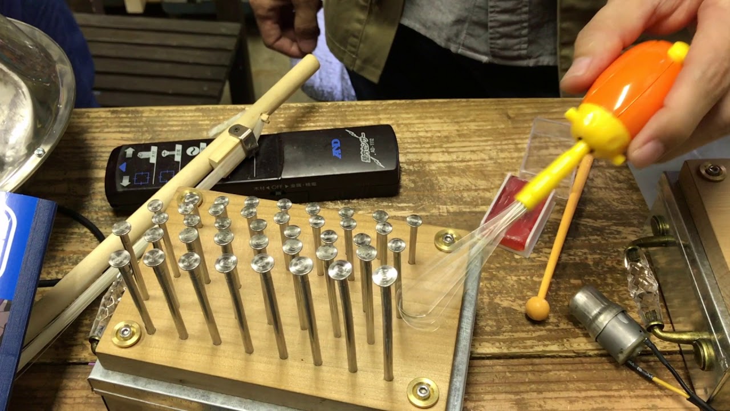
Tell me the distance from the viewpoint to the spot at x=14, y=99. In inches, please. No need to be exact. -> 21 in
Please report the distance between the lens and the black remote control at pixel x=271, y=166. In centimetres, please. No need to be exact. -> 56 cm
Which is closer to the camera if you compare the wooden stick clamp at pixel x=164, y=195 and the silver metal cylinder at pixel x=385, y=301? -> the silver metal cylinder
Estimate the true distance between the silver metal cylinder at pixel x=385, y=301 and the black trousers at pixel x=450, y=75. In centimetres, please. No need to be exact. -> 41 cm
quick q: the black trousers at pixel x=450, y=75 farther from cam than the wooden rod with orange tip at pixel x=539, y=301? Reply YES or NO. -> YES
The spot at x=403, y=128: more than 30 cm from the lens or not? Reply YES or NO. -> YES
